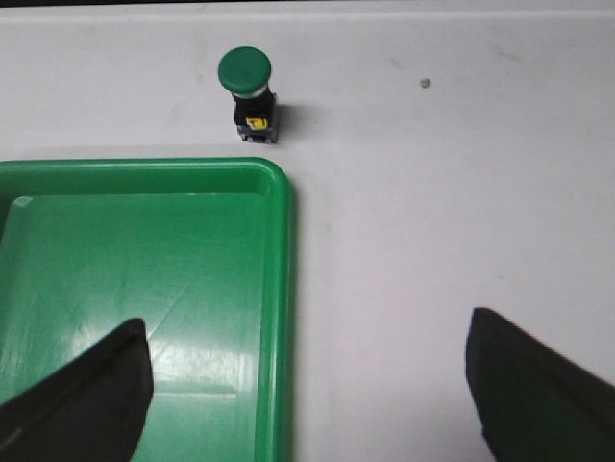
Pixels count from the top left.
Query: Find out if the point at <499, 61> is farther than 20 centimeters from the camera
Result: yes
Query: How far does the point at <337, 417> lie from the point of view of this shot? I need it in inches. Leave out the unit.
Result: 12.2
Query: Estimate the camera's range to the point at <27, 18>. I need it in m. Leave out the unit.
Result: 0.454
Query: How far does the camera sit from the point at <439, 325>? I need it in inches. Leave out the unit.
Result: 12.9
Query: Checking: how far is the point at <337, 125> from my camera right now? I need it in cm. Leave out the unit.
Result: 39.0
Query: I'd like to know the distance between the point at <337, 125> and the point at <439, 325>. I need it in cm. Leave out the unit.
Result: 17.7
